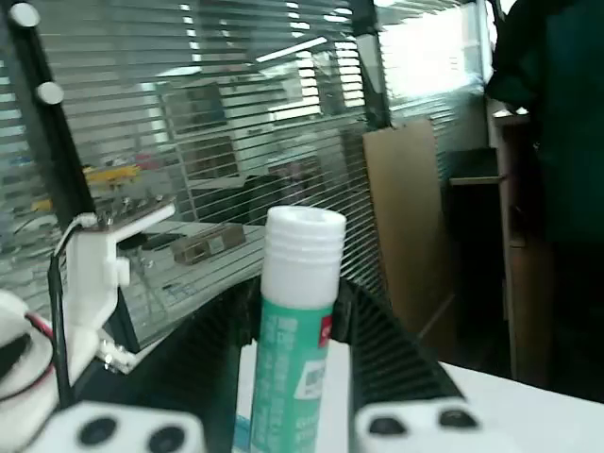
### How far does the camera sit from the spot at pixel (209, 14)?
about 89.0cm

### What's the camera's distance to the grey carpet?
not in this picture

### the depth at the spot at pixel (205, 394)?
about 8.5cm

### Range to the white-capped glue stick?
about 11.7cm

